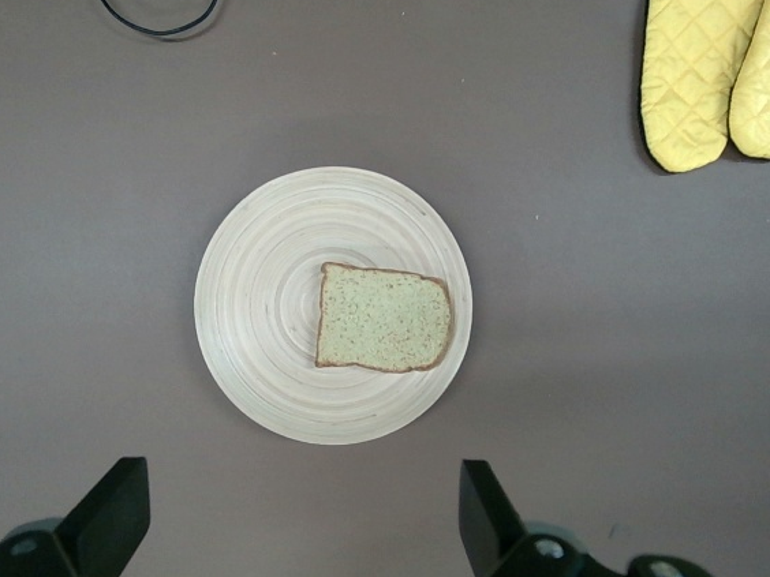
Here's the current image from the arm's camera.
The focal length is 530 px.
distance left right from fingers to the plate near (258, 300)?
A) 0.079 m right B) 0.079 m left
B) 0.079 m left
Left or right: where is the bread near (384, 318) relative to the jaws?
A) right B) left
A) right
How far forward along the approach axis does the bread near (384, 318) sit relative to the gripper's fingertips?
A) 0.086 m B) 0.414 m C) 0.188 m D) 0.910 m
B) 0.414 m
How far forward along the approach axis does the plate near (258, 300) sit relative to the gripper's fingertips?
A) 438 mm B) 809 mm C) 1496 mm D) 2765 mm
A) 438 mm
